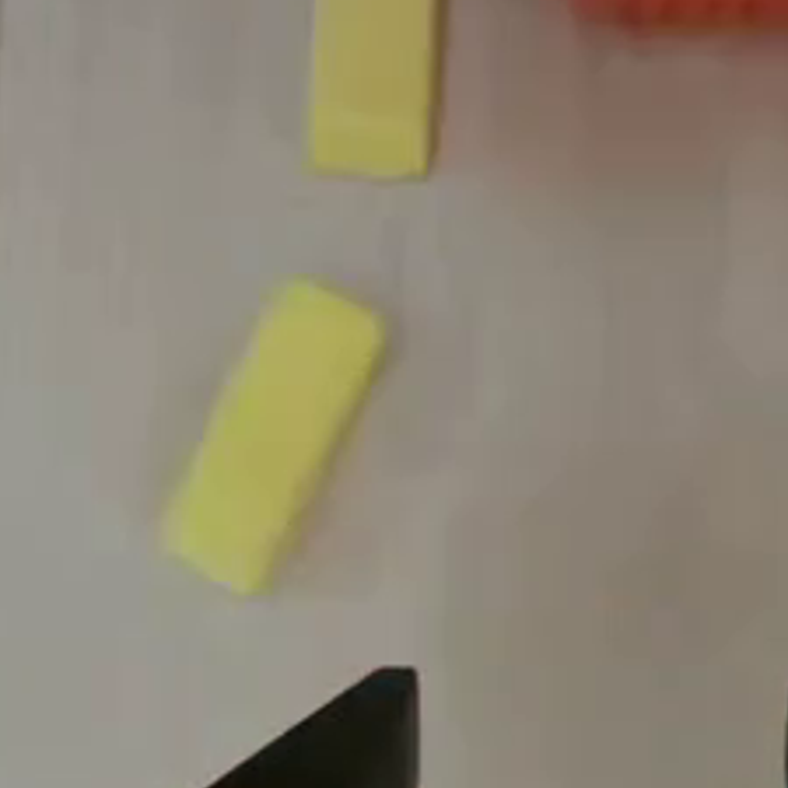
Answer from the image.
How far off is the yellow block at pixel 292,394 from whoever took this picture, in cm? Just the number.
20.8

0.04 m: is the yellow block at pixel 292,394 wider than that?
nope

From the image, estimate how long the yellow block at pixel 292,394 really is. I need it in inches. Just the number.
2.2

